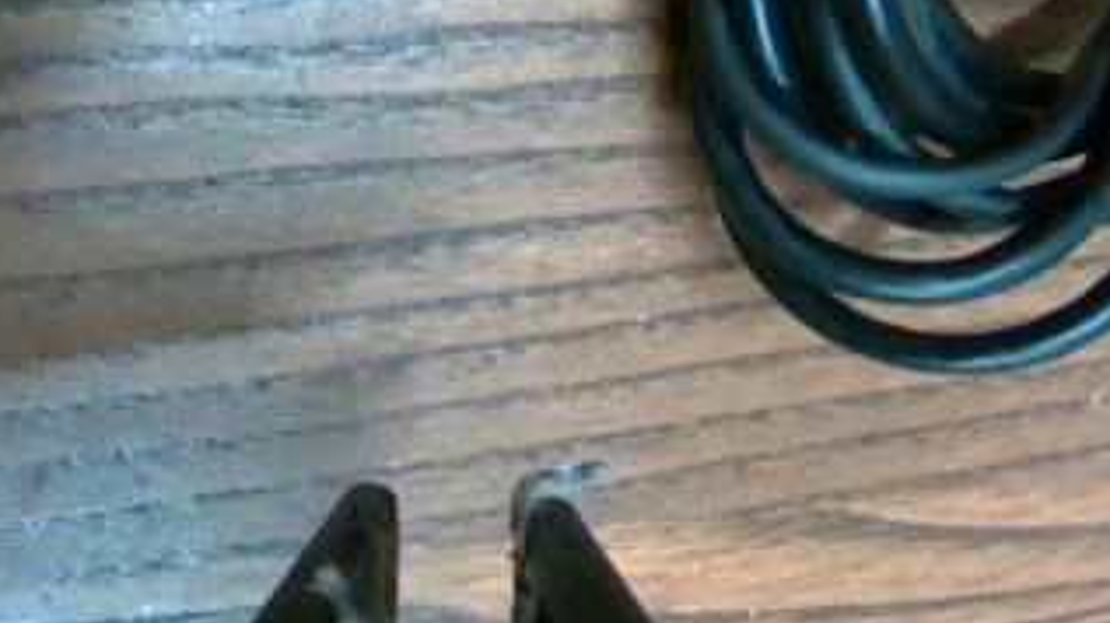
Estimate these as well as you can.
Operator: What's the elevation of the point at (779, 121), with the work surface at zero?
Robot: 1.6 cm.
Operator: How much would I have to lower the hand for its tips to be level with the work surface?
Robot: 2.8 cm.
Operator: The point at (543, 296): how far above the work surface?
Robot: 0.0 cm.
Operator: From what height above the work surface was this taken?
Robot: 10.7 cm.
